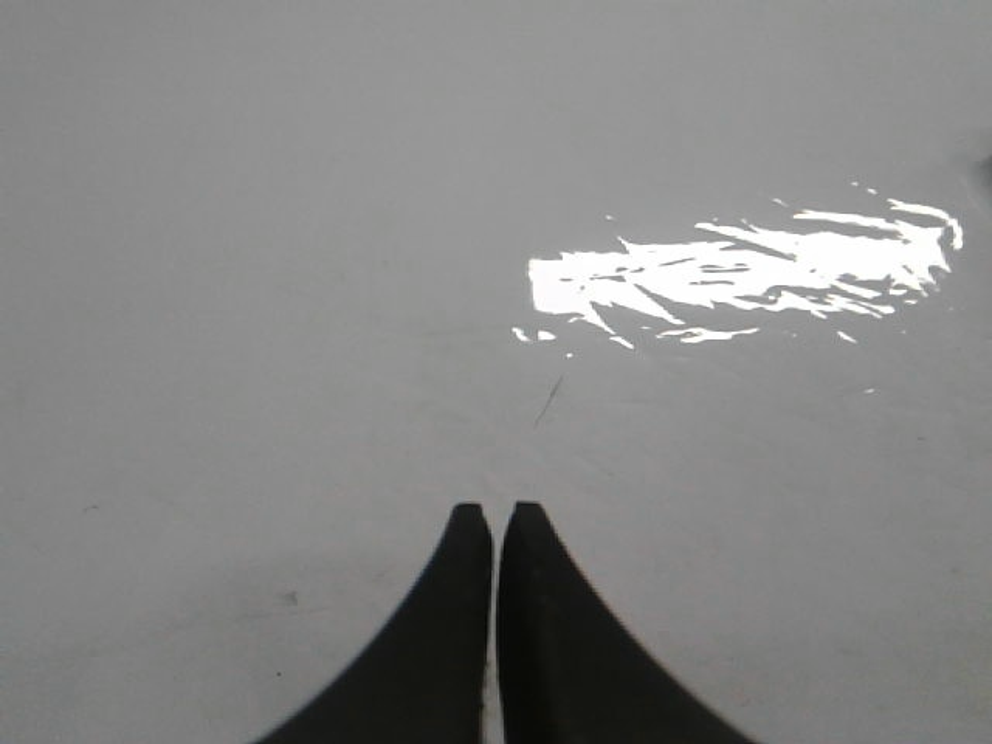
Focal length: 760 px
How far forward of the tool tip is the board @ (231, 234), along the tool axis? Reply in plain English. -> The gripper's remaining advance to be level with the board @ (231, 234) is 130 mm.
According to the camera on the gripper, do we move up or down to point at the board @ (231, 234)? Reply in plain English. -> The gripper, to aim squarely at the board @ (231, 234), must move in the image up.
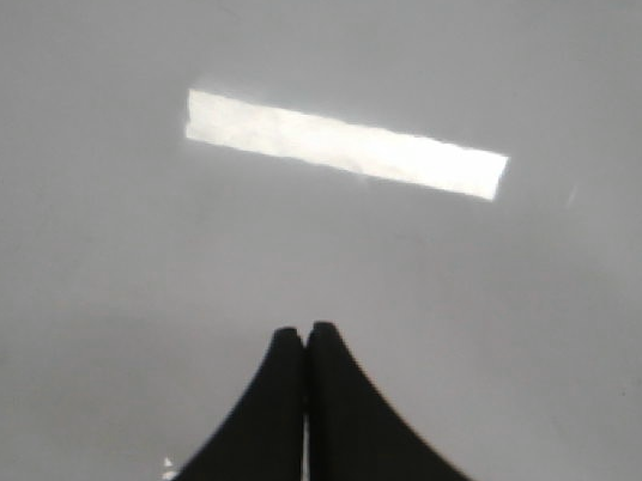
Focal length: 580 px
How far forward of the tool tip is the board @ (96, 272), along the tool axis? Reply in plain English. -> The gripper's remaining advance to be level with the board @ (96, 272) is 95 mm.
